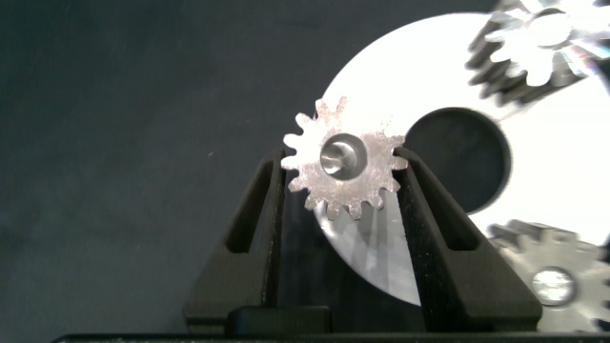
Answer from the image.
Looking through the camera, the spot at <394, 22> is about 0.154 m away.
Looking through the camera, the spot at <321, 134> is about 0.101 m away.
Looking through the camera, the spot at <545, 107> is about 0.133 m away.
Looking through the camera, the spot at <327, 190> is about 0.101 m away.
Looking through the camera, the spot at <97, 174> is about 0.188 m away.
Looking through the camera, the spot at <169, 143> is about 0.178 m away.
